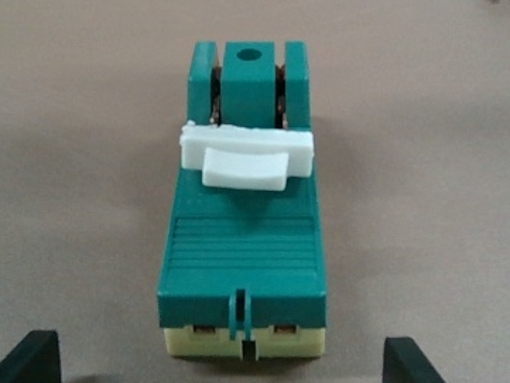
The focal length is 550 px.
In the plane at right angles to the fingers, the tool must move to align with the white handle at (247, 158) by 0.7 cm right and 6.2 cm up.
